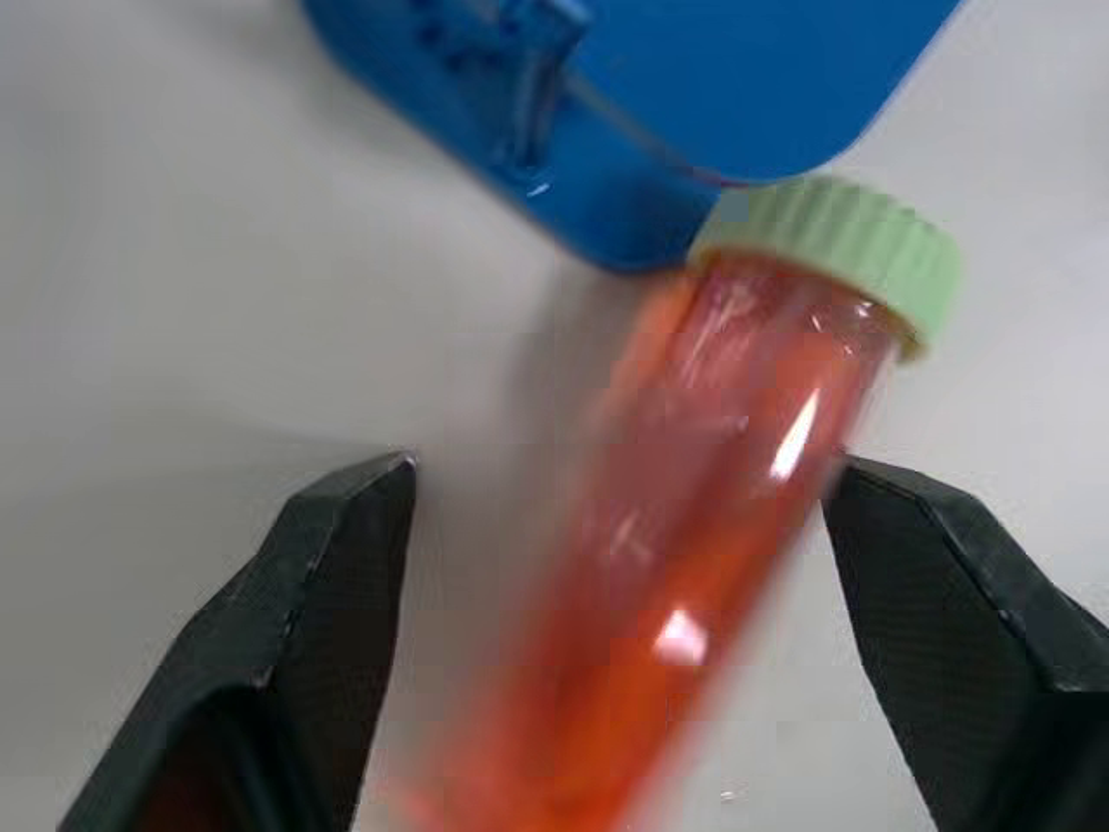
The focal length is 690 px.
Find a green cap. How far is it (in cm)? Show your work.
Location: (825, 224)
Edges: (720, 199), (953, 293)
Span in the image = sqrt((953 - 720)**2 + (293 - 199)**2) = 251 px
True span ~ 3.4 cm
Distance from the camera = focal length * true span / span in the image = 690 * 3.4 / 251 = 9.3 cm
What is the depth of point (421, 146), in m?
0.105
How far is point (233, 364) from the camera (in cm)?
9.9
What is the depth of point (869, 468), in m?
0.093
